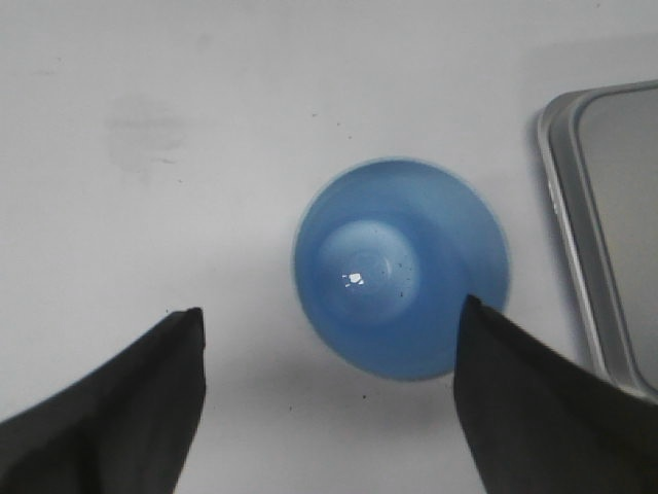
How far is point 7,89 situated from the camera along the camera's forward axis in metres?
0.251

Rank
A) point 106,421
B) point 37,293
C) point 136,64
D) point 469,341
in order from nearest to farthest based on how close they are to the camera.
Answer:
point 106,421 → point 469,341 → point 37,293 → point 136,64

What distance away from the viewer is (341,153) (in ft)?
0.855

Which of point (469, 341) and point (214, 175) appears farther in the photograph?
point (214, 175)

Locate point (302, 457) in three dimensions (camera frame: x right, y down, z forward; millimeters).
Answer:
(-12, 108, 235)

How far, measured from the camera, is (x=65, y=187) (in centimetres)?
24.5

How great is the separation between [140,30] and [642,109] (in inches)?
9.82

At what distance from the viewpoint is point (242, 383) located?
9.36 inches

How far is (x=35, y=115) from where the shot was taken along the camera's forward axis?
0.250m

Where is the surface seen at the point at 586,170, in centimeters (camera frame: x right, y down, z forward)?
(11.7, -2.5, 23.2)

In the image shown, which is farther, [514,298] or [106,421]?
[514,298]

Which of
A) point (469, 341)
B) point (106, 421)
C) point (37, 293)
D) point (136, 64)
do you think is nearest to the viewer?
point (106, 421)

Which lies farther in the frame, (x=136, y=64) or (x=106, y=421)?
(x=136, y=64)

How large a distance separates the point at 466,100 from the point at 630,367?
14.9 cm

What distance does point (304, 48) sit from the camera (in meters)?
0.269

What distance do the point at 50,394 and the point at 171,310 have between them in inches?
2.47

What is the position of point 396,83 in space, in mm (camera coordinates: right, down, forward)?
(35, -75, 270)

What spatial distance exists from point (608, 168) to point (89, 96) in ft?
0.825

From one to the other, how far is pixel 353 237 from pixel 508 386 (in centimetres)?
16.2

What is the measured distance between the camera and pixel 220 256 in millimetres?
247

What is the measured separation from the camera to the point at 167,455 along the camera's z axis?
0.093 metres

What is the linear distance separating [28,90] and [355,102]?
16.3cm

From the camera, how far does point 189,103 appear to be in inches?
10.16
